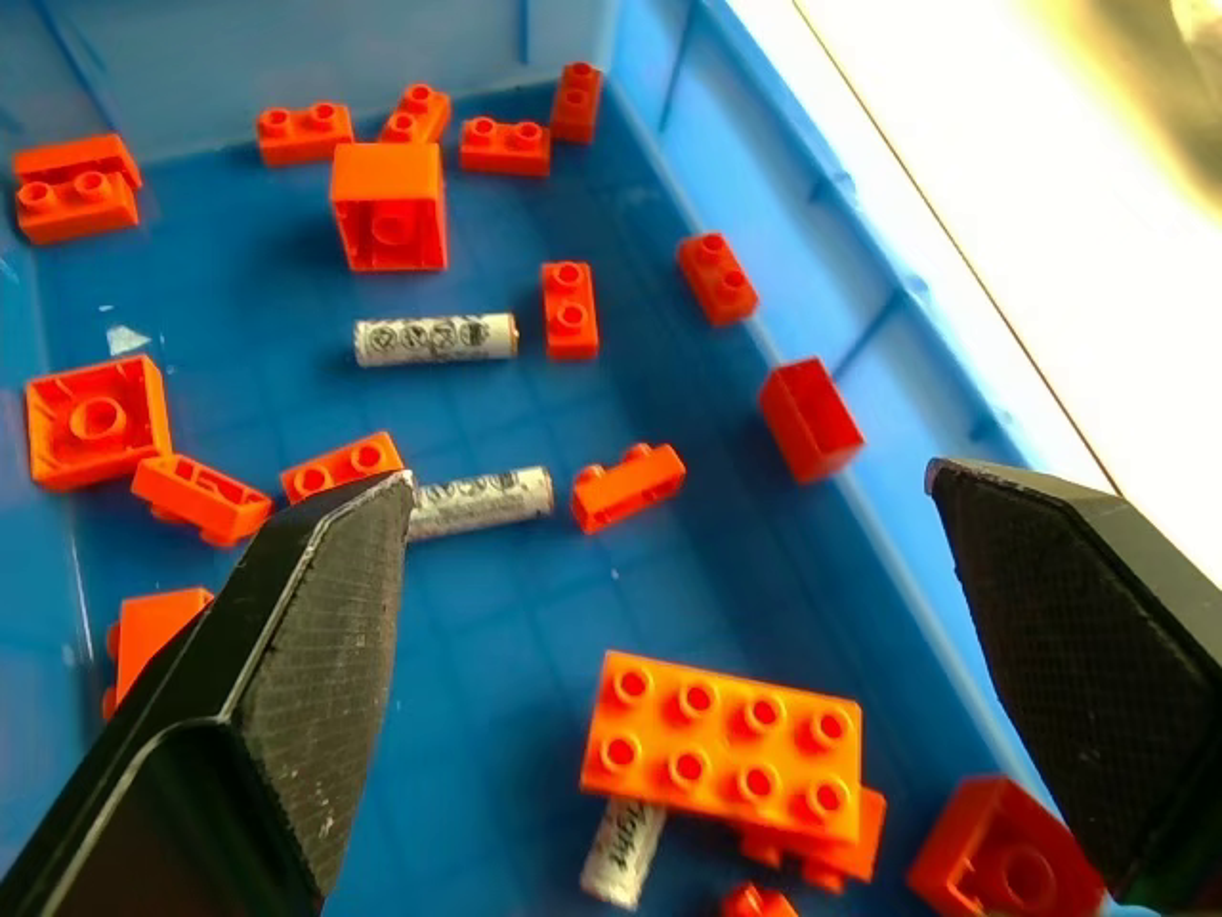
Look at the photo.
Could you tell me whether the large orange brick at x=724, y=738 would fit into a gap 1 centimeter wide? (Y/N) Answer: N.
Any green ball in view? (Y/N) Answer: N.
